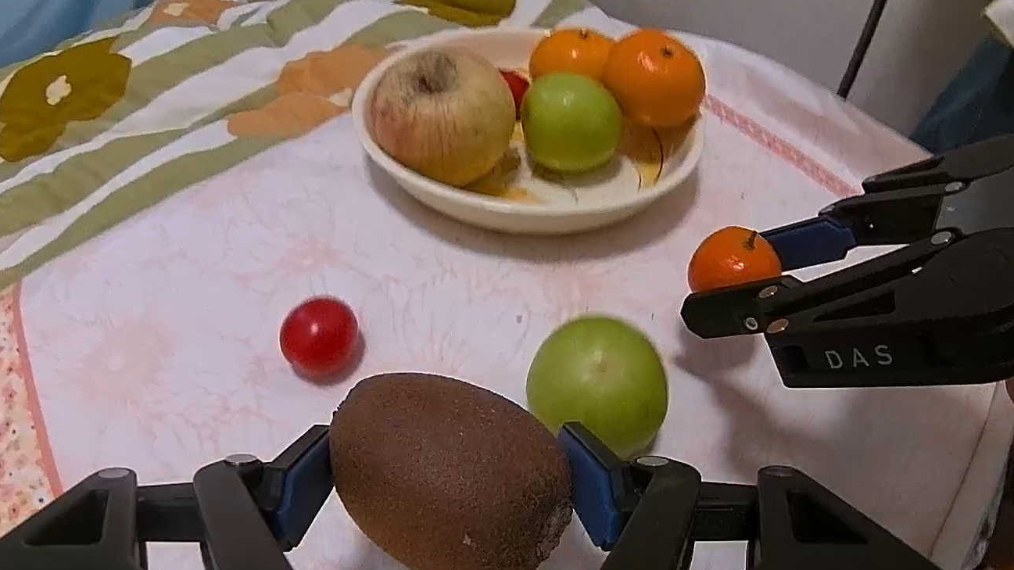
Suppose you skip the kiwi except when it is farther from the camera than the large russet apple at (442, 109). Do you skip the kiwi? yes
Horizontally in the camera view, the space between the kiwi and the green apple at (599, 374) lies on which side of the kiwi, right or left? right
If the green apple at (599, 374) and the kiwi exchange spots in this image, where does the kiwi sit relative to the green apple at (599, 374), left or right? right
